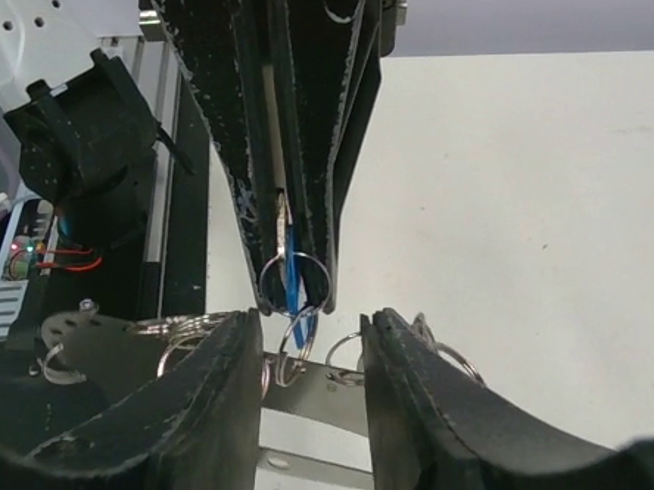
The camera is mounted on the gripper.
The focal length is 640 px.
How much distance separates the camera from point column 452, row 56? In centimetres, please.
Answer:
71.7 centimetres.
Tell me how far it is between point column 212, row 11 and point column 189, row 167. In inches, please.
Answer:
17.5 inches.
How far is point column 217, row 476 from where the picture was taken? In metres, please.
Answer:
0.087 metres.
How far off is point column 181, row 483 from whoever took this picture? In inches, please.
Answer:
2.6 inches.
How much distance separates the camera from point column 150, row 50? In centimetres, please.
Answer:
71.8 centimetres.
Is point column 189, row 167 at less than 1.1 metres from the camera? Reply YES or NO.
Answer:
YES.
